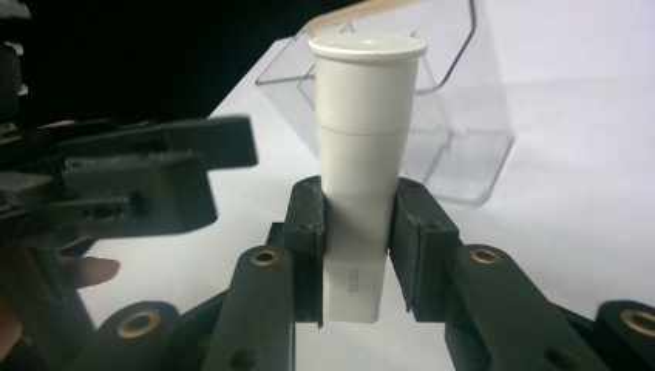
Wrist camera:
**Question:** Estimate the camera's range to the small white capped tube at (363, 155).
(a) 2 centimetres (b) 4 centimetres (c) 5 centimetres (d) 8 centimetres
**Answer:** (d)

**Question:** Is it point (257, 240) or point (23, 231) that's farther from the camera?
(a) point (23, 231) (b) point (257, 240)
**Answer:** (b)

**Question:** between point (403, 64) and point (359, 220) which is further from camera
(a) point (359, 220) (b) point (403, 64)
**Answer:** (a)

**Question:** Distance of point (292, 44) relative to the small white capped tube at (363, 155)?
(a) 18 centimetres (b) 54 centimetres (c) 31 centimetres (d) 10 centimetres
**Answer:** (a)

